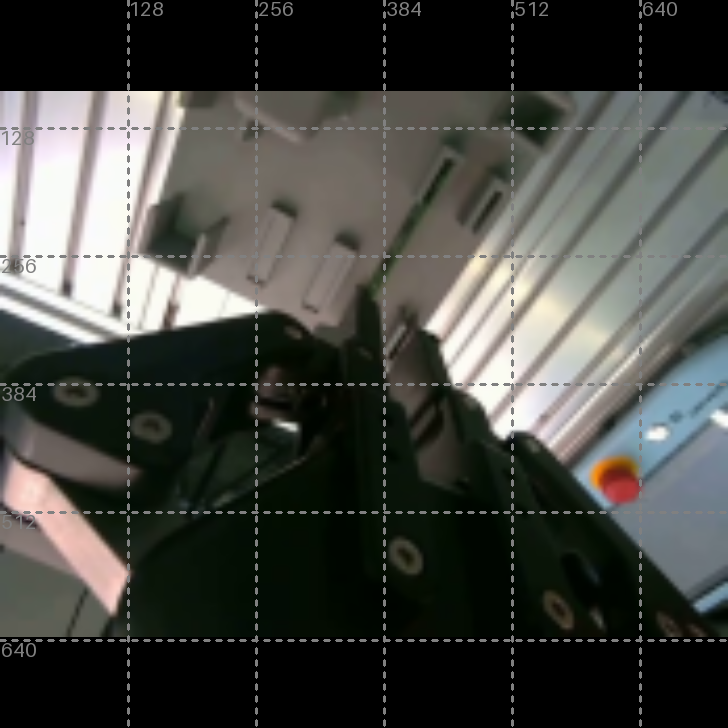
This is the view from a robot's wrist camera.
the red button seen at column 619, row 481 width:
1.1 in
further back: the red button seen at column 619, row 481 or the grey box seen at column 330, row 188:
the red button
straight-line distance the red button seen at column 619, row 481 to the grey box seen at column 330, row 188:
12.2 in
